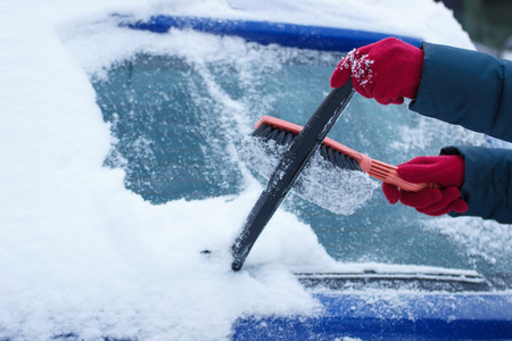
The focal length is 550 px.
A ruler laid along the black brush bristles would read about 16.4 cm.
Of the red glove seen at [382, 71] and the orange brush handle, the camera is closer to the red glove.
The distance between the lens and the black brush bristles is 80.0 cm.
